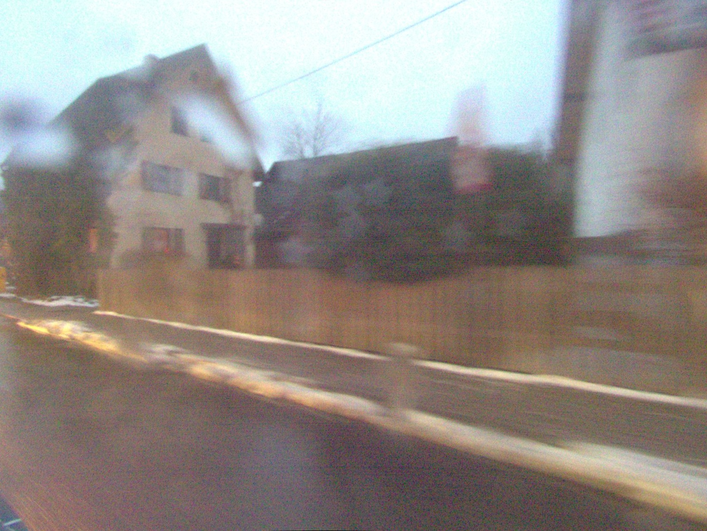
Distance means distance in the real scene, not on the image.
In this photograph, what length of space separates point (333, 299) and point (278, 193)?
74.1 feet

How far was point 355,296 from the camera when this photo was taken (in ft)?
21.8

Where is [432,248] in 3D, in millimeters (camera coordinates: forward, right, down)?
(5684, 999, -217)

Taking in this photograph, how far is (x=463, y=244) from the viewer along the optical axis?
5.70m

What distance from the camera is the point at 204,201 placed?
66.4 ft

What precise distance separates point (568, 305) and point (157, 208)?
1701cm

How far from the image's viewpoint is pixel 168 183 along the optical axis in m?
20.7

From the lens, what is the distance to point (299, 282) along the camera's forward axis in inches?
292

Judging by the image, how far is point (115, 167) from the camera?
16216mm

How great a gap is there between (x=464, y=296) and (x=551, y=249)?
4.59 feet

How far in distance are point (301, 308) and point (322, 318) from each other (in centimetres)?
47

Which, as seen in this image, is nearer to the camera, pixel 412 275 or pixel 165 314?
pixel 412 275

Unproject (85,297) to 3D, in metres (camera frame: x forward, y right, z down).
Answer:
(16.55, -10.40, 1.20)

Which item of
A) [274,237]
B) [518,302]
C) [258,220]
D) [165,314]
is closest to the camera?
[518,302]

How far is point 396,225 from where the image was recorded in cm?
588

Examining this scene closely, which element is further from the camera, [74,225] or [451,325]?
[74,225]

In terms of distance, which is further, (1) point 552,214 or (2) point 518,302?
(1) point 552,214

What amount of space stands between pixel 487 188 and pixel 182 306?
706 centimetres

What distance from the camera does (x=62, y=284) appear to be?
17.3 metres

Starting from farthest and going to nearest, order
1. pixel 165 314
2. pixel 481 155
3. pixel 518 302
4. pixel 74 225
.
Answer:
pixel 74 225 → pixel 165 314 → pixel 481 155 → pixel 518 302

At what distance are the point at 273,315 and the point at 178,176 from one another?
13623 mm

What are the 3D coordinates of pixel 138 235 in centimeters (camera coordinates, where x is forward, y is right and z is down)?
(1722, -863, -117)

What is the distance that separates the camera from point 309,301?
23.6 ft
